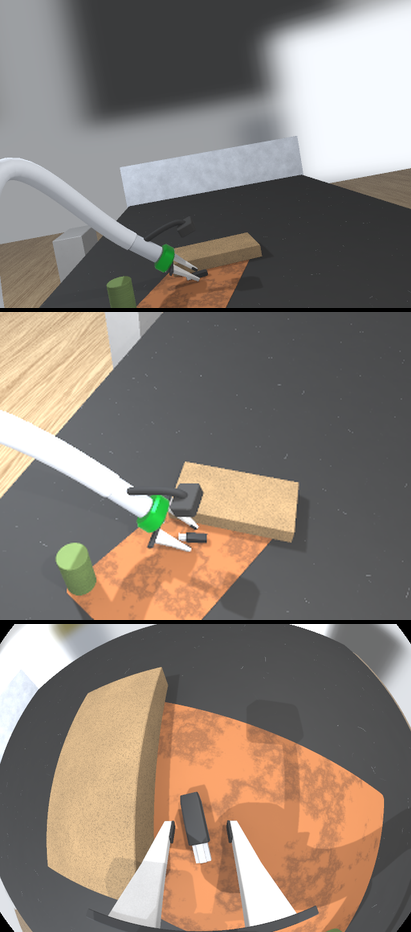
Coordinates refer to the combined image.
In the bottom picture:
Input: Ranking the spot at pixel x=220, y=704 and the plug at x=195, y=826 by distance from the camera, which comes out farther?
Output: The spot at pixel x=220, y=704.
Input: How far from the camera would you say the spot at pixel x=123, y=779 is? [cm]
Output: That's 10.5cm.
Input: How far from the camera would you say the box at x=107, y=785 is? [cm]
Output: 10.5cm or so.
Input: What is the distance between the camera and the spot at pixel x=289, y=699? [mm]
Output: Looks like 163mm.
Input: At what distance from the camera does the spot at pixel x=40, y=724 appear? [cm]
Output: The camera is 24.0cm from the spot at pixel x=40, y=724.
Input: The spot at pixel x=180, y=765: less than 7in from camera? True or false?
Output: true
